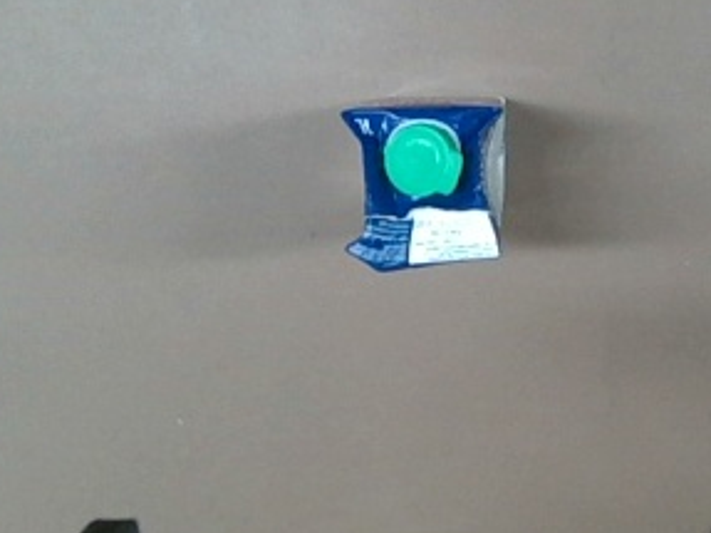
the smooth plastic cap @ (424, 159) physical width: 3.4 cm
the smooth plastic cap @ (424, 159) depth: 40.9 cm
